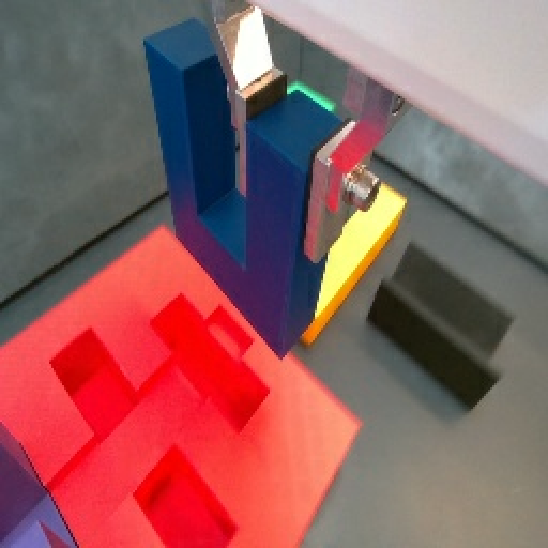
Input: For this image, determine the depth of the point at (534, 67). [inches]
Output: 2.1 in.
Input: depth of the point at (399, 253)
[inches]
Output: 17.0 in.
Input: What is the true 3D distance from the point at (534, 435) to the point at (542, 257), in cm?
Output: 21.2 cm.
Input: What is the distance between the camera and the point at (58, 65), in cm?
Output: 36.1 cm.
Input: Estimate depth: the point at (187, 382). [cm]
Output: 26.2 cm.
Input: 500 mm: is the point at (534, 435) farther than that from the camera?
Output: No.
